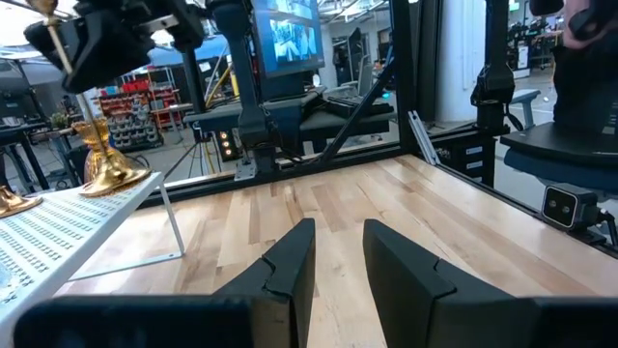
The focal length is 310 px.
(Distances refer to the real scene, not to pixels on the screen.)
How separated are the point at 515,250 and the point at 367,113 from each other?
0.588 meters

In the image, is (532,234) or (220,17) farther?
(220,17)

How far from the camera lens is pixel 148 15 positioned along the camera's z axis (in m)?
0.317

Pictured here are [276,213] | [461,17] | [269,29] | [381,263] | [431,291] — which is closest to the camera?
[431,291]

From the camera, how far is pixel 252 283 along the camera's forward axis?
6.2cm

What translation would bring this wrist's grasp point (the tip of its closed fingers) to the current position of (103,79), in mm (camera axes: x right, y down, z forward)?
(-214, -114, 194)

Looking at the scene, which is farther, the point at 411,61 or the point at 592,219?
the point at 411,61

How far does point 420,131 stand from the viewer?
0.792 meters

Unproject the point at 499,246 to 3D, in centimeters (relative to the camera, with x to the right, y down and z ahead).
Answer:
(25.0, 9.3, 41.3)

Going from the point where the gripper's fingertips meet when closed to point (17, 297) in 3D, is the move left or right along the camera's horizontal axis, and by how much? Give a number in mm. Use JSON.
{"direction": "left", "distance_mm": 211}

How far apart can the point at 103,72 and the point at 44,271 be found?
0.604ft

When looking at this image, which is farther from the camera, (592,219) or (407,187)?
(407,187)

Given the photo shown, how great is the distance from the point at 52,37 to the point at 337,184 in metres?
0.538

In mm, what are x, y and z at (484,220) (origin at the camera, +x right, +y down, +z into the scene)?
(263, 67, 475)

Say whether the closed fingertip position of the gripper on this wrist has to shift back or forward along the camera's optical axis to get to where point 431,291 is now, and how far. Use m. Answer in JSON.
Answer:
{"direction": "back", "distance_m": 0.049}

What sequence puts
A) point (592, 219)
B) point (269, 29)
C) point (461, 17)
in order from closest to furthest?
point (592, 219), point (269, 29), point (461, 17)

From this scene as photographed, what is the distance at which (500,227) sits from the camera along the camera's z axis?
0.454m

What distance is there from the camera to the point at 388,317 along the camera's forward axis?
0.082 metres

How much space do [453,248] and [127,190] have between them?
0.443 metres

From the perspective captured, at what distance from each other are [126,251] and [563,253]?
2.182 ft

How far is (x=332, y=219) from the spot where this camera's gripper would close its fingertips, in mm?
450

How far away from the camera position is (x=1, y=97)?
300.5 centimetres

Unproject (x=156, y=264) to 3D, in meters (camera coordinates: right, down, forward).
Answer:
(-0.251, 0.142, 0.504)

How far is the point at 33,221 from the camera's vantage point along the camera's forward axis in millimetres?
355

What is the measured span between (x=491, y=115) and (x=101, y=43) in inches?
35.97

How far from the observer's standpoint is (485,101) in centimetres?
84.8

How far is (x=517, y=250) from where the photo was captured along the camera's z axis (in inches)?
15.71
